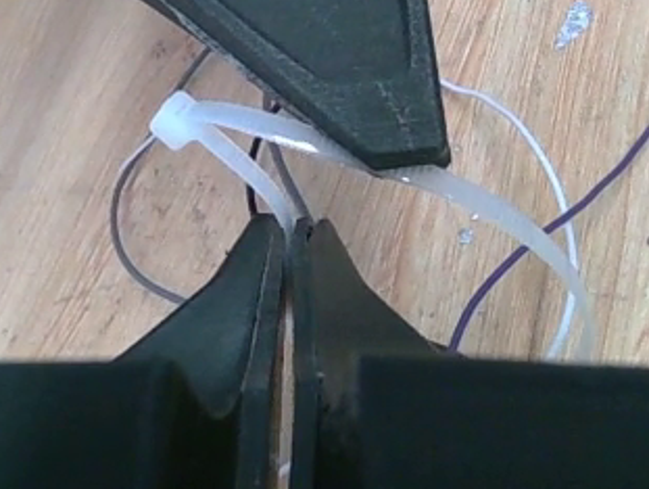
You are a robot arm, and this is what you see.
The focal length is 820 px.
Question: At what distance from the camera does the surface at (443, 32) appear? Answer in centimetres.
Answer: I'd say 27.8 centimetres.

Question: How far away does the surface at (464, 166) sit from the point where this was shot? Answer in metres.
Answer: It's roughly 0.254 metres from the lens.

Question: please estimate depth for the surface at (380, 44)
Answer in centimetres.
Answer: The camera is 12.2 centimetres from the surface at (380, 44).

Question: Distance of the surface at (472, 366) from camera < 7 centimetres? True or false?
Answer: True.

